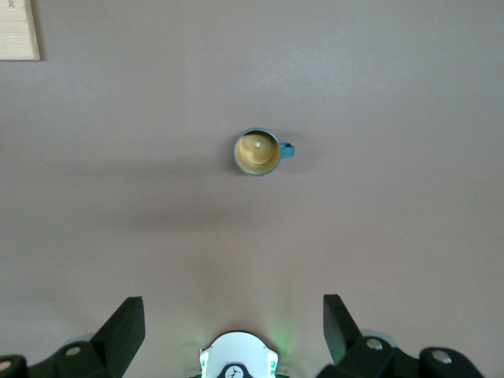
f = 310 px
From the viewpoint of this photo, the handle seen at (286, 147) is 22.8 inches away.
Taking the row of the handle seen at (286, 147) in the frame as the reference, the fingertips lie below it.
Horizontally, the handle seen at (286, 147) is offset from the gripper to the right.
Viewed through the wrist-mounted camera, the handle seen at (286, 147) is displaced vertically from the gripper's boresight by 3.6 inches up.
